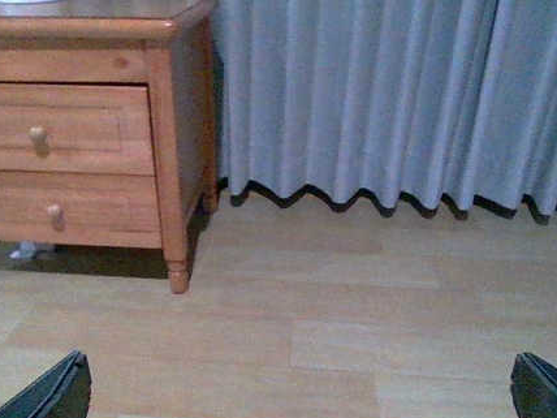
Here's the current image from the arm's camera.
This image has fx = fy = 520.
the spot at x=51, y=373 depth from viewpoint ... 9 cm
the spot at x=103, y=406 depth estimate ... 76 cm
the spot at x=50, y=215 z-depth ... 91 cm
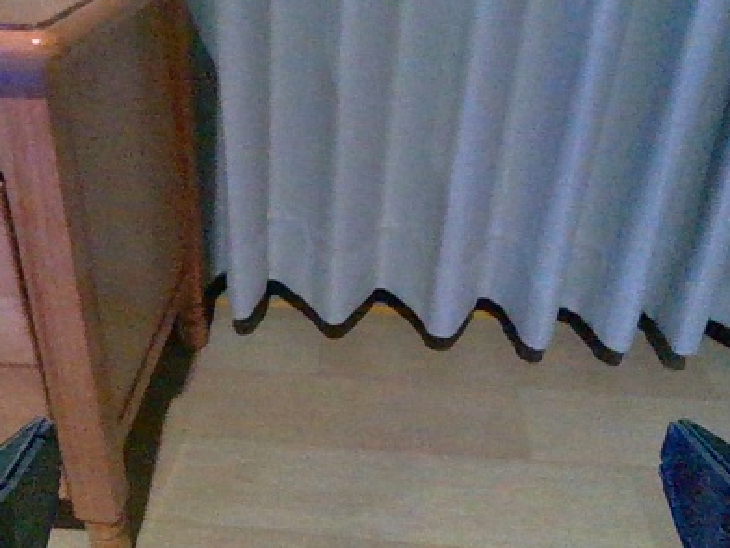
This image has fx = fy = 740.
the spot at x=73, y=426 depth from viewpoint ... 56 cm
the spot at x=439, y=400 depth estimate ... 94 cm
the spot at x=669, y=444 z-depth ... 11 cm
